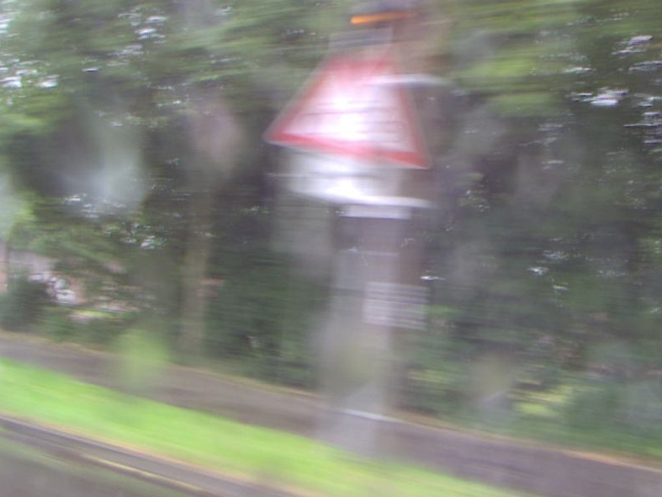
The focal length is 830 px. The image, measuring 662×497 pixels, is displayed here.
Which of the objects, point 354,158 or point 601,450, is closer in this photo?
point 354,158

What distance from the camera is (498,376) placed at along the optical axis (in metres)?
13.4

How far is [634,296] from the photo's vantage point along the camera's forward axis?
13.2 meters

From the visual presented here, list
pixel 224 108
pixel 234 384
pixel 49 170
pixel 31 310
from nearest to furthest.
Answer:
1. pixel 224 108
2. pixel 234 384
3. pixel 49 170
4. pixel 31 310

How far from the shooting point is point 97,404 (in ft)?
37.0

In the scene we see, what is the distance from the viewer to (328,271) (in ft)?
51.7

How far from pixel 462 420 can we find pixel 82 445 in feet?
22.6

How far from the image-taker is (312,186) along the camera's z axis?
789 cm

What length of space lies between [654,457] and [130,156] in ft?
49.5

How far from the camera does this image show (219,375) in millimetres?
17995

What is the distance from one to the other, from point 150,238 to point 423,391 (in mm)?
11809

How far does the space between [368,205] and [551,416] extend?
606 cm

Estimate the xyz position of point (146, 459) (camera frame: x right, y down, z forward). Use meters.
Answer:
(-1.72, 1.92, 7.95)

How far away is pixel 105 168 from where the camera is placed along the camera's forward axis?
70.1 ft

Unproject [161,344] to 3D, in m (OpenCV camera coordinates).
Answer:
(-3.92, 2.17, 19.90)

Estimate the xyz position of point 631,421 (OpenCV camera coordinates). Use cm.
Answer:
(442, 244, 1167)

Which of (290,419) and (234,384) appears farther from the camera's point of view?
(234,384)

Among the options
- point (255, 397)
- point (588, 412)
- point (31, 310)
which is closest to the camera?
point (588, 412)

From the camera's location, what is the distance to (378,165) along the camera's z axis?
27.0 feet

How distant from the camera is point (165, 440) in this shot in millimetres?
8557

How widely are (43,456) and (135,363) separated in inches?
449

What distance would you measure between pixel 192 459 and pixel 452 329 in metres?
6.86
